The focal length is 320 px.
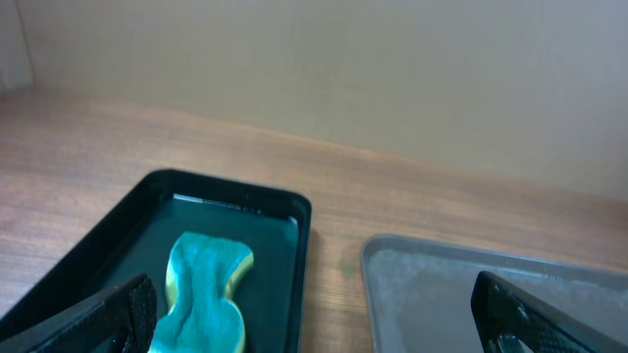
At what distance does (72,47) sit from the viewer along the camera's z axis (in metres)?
0.54

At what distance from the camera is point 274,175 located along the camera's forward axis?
0.48 m

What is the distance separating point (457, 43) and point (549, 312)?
0.55 metres

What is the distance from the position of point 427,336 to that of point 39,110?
0.63 metres

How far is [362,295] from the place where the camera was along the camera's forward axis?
0.31 metres

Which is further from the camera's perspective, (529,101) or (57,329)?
(529,101)

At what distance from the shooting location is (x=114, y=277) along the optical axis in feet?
0.89

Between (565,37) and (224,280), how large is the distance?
625 mm

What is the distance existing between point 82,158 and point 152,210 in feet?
0.51

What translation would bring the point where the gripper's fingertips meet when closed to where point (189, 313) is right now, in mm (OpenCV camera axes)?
(-89, 64, 133)

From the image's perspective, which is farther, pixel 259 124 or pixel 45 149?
pixel 259 124

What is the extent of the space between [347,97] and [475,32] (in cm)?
22.8

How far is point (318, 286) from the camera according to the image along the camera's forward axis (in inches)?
12.31

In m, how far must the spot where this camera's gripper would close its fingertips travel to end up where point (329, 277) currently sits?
0.24

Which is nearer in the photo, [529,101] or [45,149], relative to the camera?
[45,149]

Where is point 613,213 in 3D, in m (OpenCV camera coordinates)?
(0.573, 0.068, 0.603)

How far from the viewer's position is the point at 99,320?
0.07 meters

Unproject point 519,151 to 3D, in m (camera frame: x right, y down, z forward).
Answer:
(0.399, -0.051, 0.614)

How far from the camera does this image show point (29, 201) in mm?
333

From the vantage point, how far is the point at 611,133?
591 mm

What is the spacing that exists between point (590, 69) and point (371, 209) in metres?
0.46

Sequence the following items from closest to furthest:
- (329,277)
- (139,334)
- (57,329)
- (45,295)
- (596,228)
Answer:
(57,329) < (139,334) < (45,295) < (329,277) < (596,228)

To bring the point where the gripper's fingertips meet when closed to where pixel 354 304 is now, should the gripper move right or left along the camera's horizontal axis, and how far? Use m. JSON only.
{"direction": "right", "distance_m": 0.039}

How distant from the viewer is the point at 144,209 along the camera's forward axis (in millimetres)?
341

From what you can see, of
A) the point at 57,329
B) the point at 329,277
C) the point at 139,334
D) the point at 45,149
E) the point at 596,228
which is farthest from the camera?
the point at 596,228

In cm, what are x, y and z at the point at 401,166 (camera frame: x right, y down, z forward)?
(16.1, -2.1, 58.8)

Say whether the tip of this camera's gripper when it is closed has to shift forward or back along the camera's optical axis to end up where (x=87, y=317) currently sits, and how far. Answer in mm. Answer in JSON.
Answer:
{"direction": "back", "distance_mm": 26}
